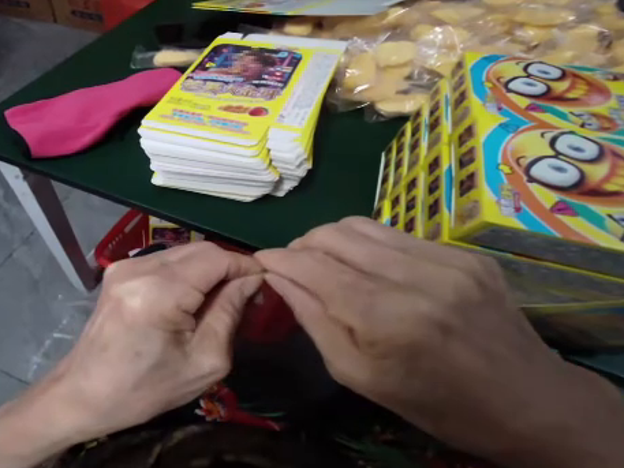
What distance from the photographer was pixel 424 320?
152mm

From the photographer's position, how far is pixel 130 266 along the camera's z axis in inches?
6.51

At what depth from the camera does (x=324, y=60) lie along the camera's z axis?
423 mm

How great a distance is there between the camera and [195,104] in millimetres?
356

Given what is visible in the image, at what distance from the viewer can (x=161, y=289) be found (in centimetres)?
15.4

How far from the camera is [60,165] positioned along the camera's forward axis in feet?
1.241

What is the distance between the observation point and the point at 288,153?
351mm

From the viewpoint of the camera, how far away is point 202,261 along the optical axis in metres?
0.174

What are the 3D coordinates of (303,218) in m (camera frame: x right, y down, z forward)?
(-0.009, -0.019, 0.426)

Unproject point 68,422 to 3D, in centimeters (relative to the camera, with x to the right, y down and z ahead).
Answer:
(-9.0, 9.7, 15.8)

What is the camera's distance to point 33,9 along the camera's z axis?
5.018 feet

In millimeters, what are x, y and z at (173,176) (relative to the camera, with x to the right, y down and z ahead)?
(-113, -64, 359)
